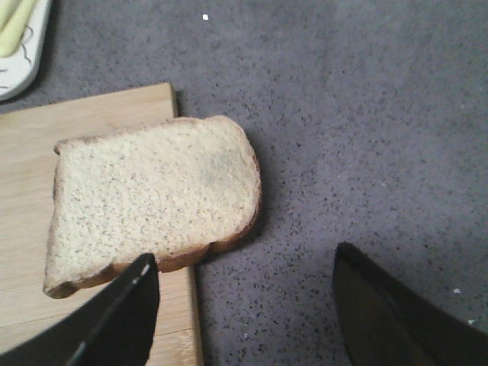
In the left-right direction, how far is the cutting board near (46, 152) from the fingers, in millimeters? Count right as positive.
-159

